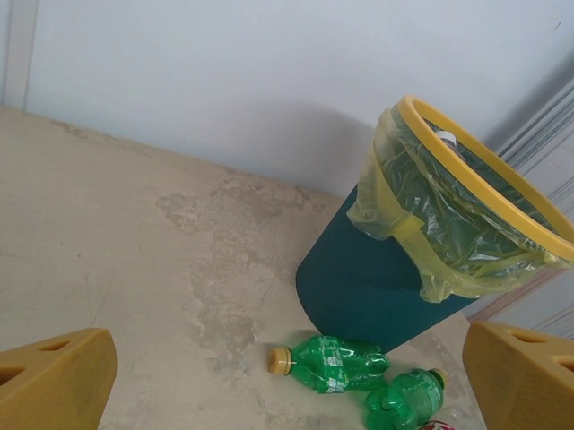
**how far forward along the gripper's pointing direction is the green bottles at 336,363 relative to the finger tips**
About 23.6 cm.

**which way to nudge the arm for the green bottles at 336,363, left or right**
Right.

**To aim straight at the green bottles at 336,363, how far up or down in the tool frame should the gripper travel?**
Down 28.3 cm.

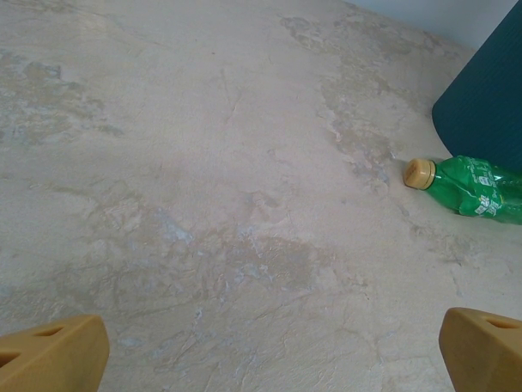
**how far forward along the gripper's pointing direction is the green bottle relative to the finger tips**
About 24.0 cm.

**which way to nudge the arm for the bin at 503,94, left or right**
Right.

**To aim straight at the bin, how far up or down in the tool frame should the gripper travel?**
Up 2.0 cm.

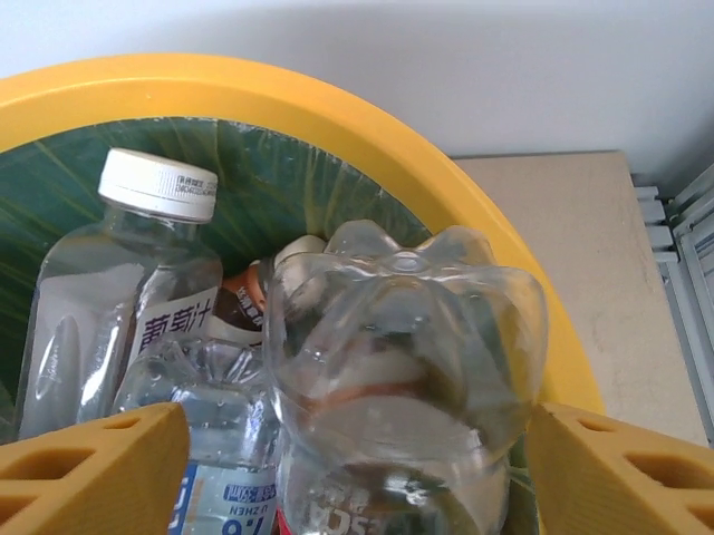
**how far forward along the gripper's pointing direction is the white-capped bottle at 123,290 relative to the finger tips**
About 5.8 cm.

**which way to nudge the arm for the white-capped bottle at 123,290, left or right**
Left.

